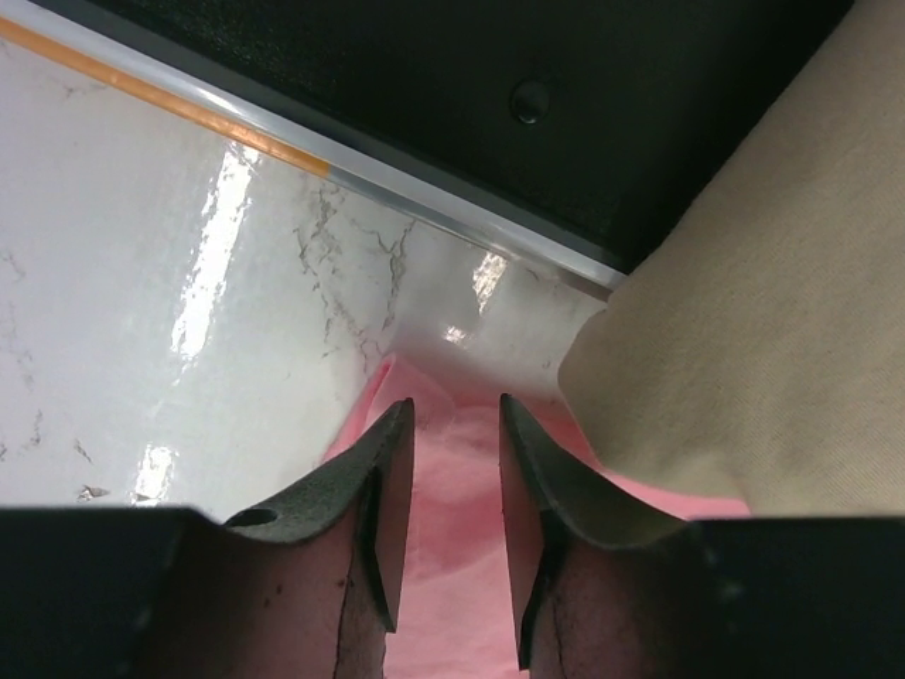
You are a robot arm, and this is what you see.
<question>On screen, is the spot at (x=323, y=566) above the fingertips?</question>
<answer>no</answer>
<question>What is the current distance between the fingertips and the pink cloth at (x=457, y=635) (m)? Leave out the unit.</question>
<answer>0.14</answer>
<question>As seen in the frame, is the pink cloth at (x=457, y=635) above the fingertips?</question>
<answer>no</answer>
